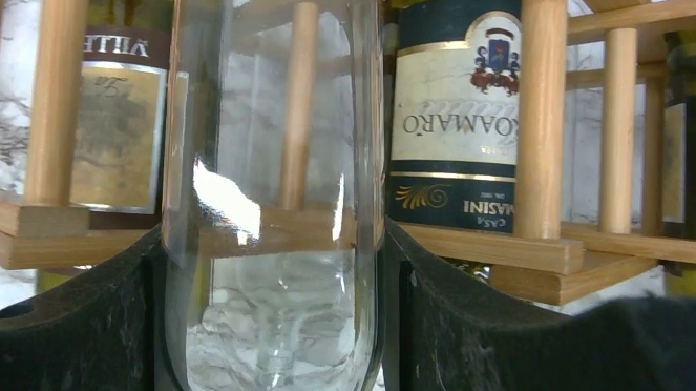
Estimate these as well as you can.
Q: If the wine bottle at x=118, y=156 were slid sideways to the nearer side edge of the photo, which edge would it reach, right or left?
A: left
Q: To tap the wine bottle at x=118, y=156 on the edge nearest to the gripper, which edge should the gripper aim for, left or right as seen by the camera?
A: right
